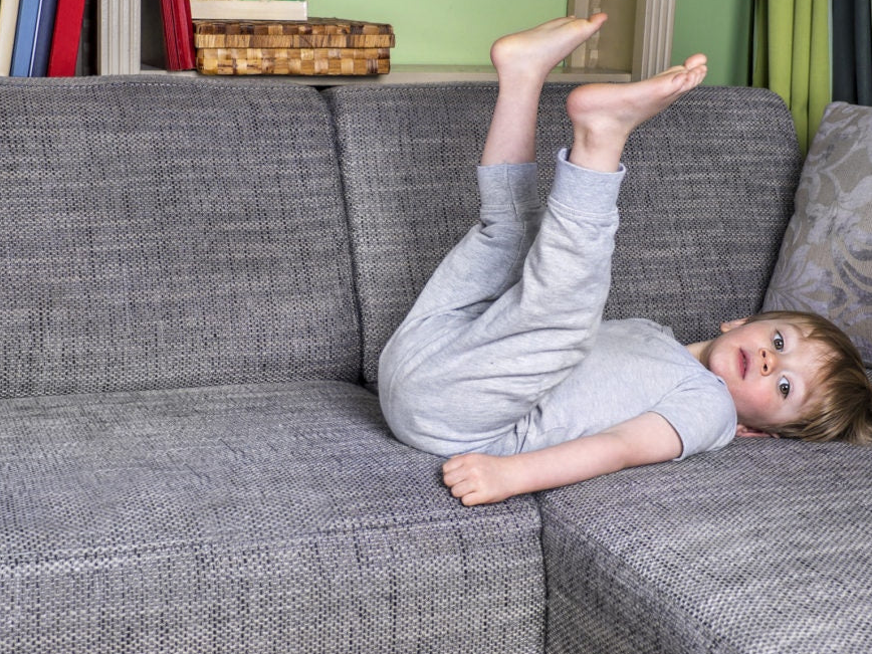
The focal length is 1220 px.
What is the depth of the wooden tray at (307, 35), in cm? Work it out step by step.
Endpoints: (193, 35), (393, 32)
Actual span ≈ 33.0 cm
Span in the image = sqrt((393 - 193)^2 + (35 - 32)^2) = 200 px
Depth = focal length * actual span / span in the image = 1220 * 33.0 / 200 = 201.3 cm
